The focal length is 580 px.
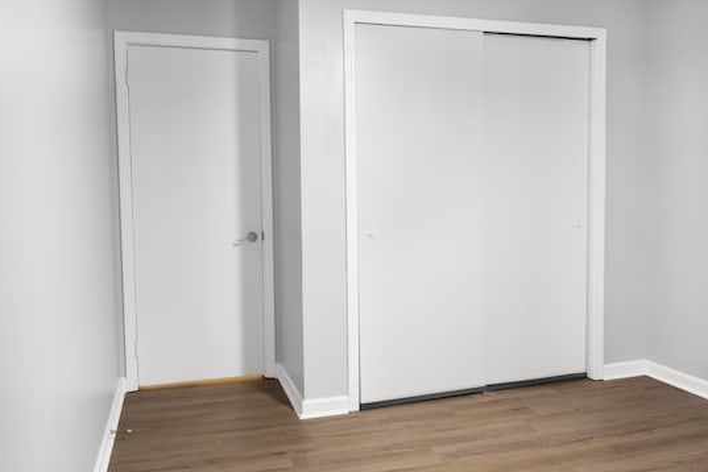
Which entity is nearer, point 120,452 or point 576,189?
point 120,452

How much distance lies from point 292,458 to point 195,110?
2225 mm

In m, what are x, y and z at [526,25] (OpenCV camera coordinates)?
(1.07, -1.30, 3.60)

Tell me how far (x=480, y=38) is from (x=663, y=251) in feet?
6.07

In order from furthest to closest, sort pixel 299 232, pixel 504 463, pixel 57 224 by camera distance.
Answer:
pixel 299 232, pixel 504 463, pixel 57 224

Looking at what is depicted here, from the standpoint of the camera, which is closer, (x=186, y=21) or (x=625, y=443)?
(x=625, y=443)

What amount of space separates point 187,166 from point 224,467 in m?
1.90

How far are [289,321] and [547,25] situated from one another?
96.9 inches

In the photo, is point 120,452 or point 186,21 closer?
point 120,452

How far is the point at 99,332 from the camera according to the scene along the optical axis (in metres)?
2.71

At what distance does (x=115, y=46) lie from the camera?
11.8 feet

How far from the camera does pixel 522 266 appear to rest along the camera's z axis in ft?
12.3

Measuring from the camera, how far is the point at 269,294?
3973 mm

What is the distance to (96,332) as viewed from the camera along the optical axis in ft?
8.58

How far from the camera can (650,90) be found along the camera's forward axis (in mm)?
3915

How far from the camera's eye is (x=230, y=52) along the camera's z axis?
380 cm

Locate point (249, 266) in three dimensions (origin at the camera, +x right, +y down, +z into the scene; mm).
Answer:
(-703, 209, 3942)

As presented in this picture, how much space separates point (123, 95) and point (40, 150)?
2251 millimetres

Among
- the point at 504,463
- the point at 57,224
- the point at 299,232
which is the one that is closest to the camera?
the point at 57,224

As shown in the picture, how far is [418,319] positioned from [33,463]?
239cm

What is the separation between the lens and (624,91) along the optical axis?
3.87 meters

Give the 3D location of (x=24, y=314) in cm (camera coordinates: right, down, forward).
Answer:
(-76, 18, 134)

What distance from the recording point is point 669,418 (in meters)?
3.26
